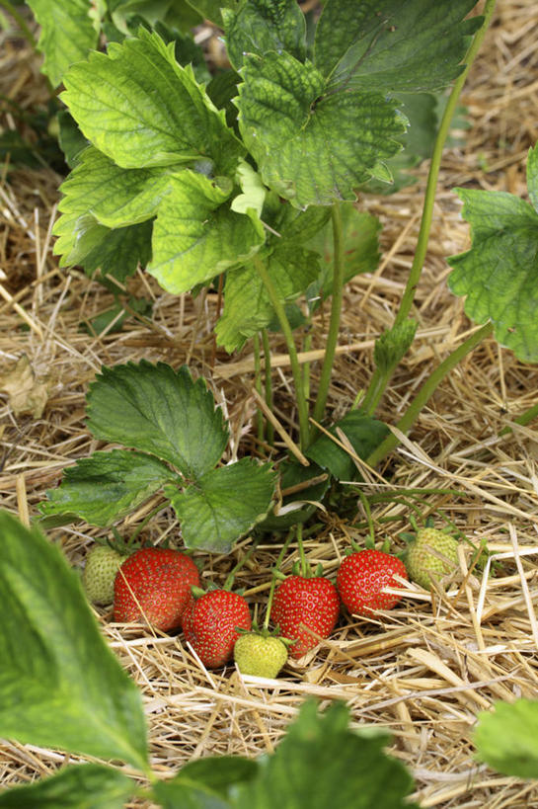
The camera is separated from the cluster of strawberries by 447 mm.
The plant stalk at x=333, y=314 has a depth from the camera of 478 mm.
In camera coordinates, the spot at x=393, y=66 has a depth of 419 mm.
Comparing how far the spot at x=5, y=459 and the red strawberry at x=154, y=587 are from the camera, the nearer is the red strawberry at x=154, y=587.
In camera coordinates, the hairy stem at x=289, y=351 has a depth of 473 mm.
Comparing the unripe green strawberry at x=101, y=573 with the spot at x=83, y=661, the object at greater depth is the unripe green strawberry at x=101, y=573.
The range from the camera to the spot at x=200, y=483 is 460 mm.
